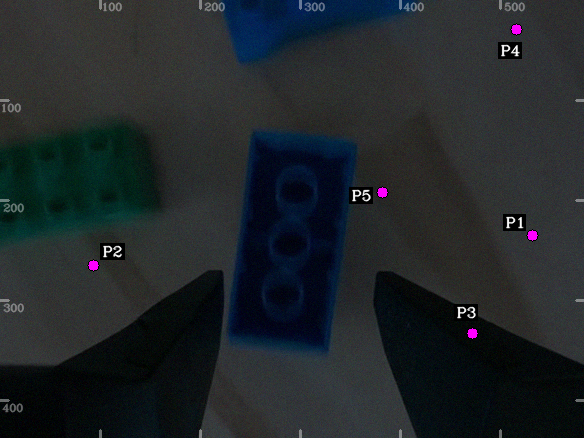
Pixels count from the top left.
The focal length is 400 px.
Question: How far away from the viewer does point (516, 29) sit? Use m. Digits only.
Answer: 0.140

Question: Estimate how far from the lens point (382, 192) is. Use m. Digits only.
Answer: 0.141

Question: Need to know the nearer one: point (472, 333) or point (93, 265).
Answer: point (472, 333)

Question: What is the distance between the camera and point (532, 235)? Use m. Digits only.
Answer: 0.142

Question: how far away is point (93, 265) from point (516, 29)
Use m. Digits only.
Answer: 0.171

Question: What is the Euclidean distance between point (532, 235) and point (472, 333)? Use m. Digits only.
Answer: 0.088

